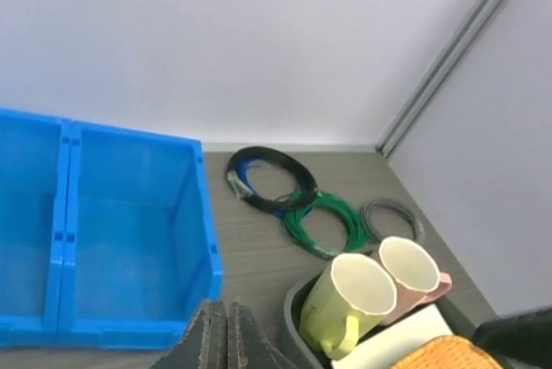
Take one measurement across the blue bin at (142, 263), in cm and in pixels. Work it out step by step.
Physical size ≈ 14.5 cm
Edge pixels: (66, 233), (215, 243)
Size in the image = √((215 − 66)² + (243 − 233)²) = 149 px
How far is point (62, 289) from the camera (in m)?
0.444
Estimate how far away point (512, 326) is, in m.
0.205
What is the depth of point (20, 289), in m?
0.526
